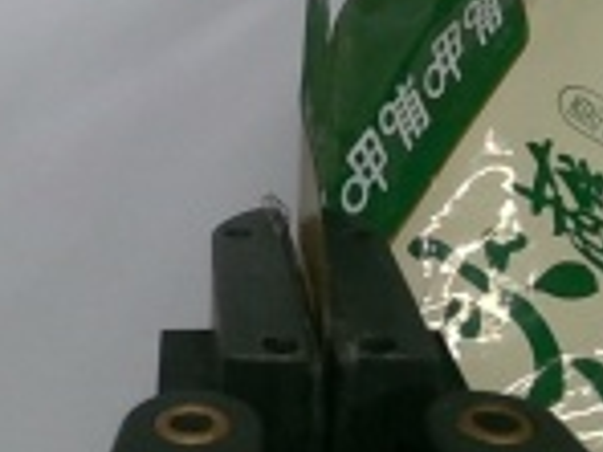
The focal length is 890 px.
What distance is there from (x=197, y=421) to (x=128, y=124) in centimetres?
9.3

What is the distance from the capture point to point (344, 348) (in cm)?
8.1

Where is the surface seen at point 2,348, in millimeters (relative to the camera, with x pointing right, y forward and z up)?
(-48, 137, -20)

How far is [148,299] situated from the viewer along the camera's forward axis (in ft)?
0.47

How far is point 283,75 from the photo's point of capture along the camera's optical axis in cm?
16.6

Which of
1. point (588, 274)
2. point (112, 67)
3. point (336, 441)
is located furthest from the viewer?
point (112, 67)

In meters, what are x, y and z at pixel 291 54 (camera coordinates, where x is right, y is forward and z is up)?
(-0.002, 0.168, 0.032)

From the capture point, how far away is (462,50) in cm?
15.4

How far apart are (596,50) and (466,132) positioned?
0.111 feet

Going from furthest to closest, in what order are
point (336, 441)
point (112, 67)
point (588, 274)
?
point (112, 67), point (588, 274), point (336, 441)

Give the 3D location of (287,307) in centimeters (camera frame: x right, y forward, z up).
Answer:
(-0.2, 9.0, -0.8)

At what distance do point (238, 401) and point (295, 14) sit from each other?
0.367 ft

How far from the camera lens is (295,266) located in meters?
0.10

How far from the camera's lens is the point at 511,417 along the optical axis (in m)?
0.08

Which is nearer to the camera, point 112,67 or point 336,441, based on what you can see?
point 336,441

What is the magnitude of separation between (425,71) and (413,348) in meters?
0.07

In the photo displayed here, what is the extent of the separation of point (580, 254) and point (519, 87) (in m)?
0.04

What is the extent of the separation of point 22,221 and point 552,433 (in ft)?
0.34

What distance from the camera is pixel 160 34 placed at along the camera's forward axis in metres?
0.17

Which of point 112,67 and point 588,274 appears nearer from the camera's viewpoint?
point 588,274

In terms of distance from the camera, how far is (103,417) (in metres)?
0.13

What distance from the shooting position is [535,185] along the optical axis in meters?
0.15
